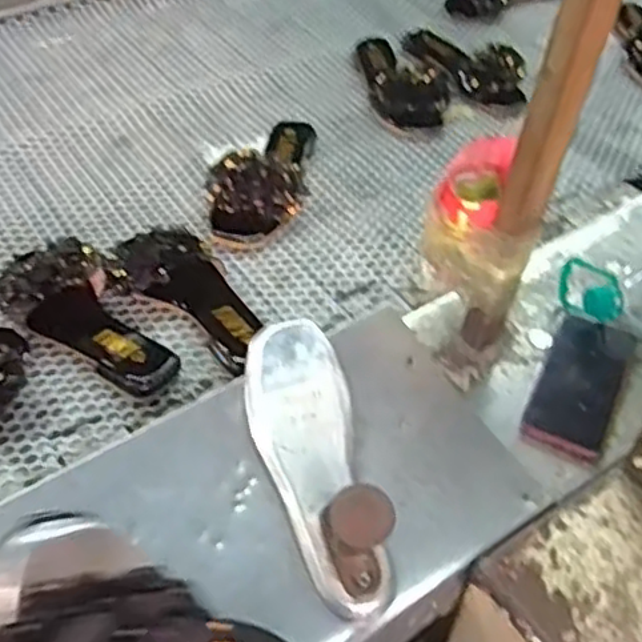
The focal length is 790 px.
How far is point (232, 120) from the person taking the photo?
1.079 meters

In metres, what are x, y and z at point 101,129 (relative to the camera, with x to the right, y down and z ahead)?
(-0.292, -0.255, 1.049)

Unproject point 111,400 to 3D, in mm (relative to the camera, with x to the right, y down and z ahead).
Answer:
(-199, 75, 752)

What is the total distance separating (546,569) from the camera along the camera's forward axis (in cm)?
62.4

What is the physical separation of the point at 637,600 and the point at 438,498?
170 mm

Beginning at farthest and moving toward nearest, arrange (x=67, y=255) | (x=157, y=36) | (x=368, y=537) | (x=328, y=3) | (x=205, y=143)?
1. (x=328, y=3)
2. (x=157, y=36)
3. (x=205, y=143)
4. (x=67, y=255)
5. (x=368, y=537)

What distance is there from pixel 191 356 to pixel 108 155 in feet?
1.163

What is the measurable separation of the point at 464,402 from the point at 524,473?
85mm

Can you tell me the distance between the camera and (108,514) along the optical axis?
2.051ft

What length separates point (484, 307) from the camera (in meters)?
0.724

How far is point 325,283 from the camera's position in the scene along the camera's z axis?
881 mm

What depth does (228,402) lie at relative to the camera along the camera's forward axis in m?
0.701

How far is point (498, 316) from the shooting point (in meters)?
0.739

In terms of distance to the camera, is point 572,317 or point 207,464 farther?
point 572,317

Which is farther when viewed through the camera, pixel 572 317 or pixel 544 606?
pixel 572 317

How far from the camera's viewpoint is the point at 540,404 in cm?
73.8

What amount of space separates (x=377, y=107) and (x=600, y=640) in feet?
2.517

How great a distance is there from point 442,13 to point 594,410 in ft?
2.945

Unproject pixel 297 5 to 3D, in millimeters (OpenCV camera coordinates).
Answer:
(-40, -545, 1349)

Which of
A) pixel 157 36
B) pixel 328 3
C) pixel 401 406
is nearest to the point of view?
pixel 401 406

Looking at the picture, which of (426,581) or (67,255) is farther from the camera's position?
(67,255)

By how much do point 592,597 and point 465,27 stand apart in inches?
40.70

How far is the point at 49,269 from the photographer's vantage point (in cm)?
79.5
